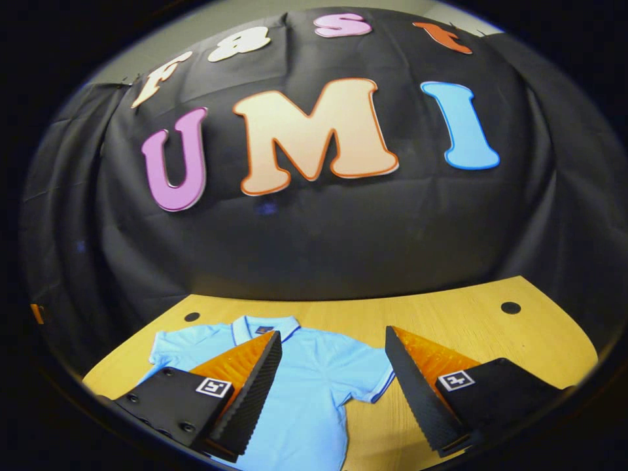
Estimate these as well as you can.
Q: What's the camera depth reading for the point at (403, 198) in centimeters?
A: 42.4cm
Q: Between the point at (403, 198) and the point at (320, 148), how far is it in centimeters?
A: 22.3cm
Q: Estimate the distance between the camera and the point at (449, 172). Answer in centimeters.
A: 38.9cm
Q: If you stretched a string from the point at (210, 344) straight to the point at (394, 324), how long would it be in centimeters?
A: 40.4cm
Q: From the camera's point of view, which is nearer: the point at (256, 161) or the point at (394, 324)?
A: the point at (394, 324)
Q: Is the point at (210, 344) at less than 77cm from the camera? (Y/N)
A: Y
